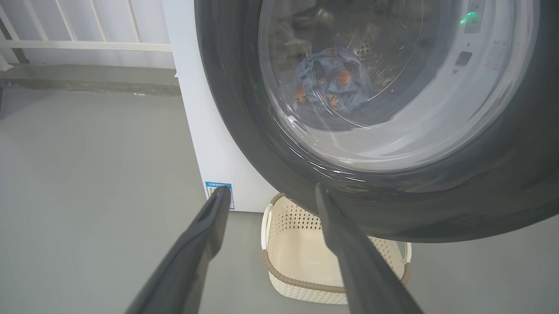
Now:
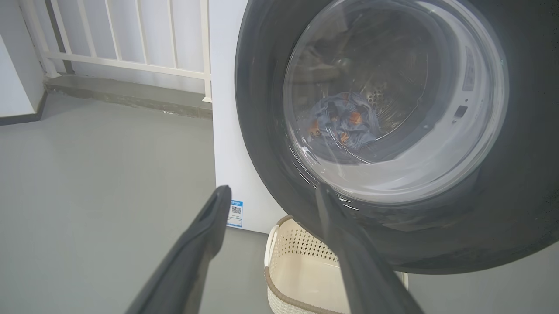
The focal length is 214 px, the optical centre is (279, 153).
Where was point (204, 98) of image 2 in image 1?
[176, 74]
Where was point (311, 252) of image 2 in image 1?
[308, 225]
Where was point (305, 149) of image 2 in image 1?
[291, 119]
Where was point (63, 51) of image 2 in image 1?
[10, 38]
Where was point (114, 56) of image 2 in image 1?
[68, 37]
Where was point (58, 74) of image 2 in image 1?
[10, 65]
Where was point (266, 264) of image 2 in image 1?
[264, 247]
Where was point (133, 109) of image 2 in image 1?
[101, 95]
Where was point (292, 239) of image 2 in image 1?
[288, 215]
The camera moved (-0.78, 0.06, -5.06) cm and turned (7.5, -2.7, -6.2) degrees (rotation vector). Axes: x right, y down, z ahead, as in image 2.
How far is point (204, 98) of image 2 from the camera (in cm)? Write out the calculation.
Same point in image 1: (176, 74)
Lens distortion: small
Corrected for the turn = (176, 74) rotated by (-7.5, 2.7, 6.2) degrees = (199, 96)
Disparity in x = 199 − 204 = -5 px, too small to triangulate
Depth ≈ 120.9 cm
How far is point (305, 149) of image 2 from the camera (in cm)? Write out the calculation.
Same point in image 1: (291, 119)
Lens distortion: small
Corrected for the turn = (291, 119) rotated by (-7.5, 2.7, 6.2) degrees = (303, 149)
Disparity in x = 303 − 305 = -2 px, too small to triangulate
Depth ≈ 46.3 cm
